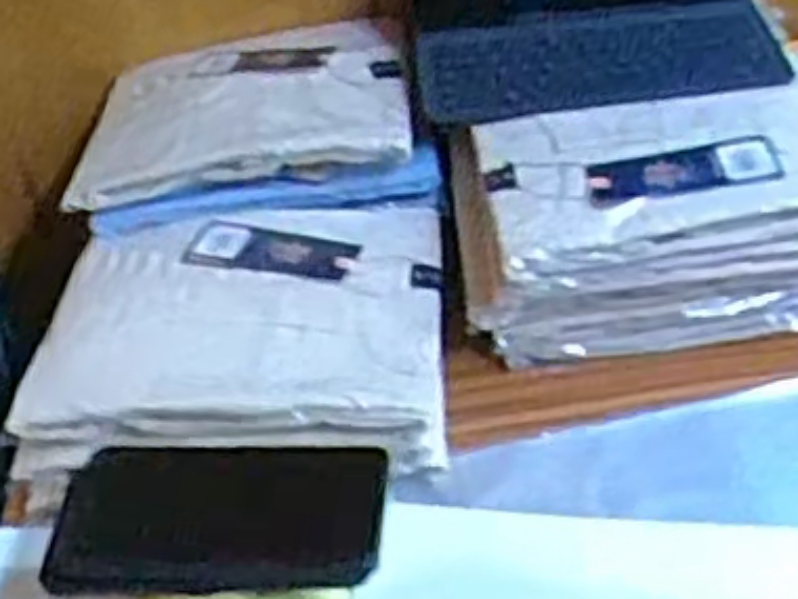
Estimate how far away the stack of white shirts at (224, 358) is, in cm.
81.7
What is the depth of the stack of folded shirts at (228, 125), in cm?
97.5
